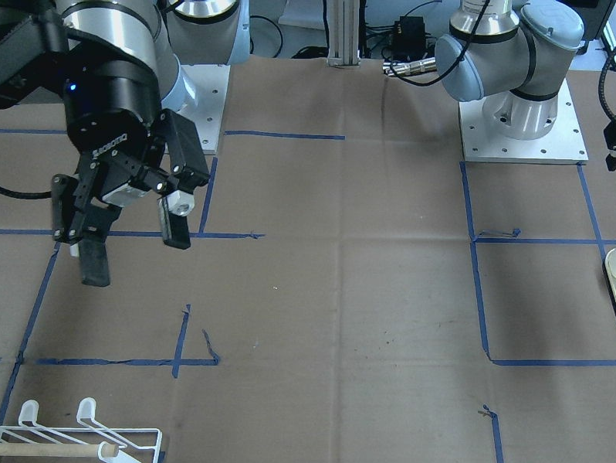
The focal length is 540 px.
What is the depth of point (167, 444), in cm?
77.4
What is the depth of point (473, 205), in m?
1.026
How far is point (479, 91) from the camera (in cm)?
93.5
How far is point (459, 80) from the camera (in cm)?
91.2
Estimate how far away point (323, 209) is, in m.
0.999
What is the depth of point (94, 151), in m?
0.442
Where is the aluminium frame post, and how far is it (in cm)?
(343, 15), 109.0 cm
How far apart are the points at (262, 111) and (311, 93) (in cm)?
11.7
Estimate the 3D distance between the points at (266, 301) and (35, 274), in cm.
39.1
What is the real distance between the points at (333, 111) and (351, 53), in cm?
14.9
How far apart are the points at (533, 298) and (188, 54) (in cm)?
73.8
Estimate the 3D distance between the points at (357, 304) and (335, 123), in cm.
42.0
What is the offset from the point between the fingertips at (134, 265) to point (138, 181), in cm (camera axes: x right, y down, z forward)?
0.2, -6.6, 0.2
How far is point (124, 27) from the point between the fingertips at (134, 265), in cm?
20.1
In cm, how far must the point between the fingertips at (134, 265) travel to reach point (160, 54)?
25.6
